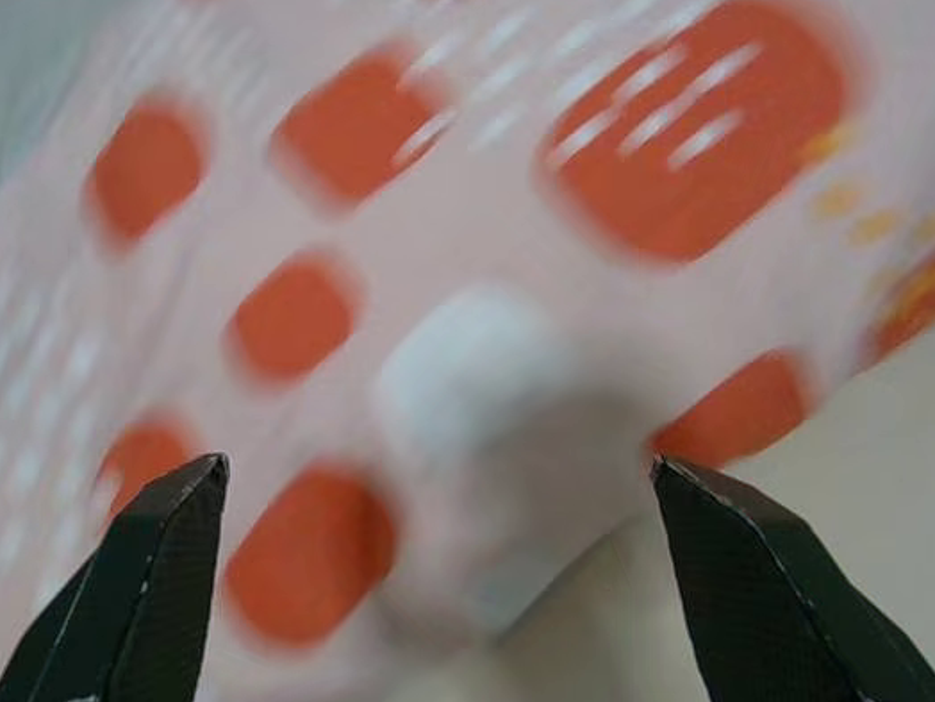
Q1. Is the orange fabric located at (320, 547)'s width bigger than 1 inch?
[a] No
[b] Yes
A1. b

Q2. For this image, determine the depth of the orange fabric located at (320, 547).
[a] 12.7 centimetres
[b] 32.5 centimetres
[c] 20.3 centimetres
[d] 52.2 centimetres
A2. c

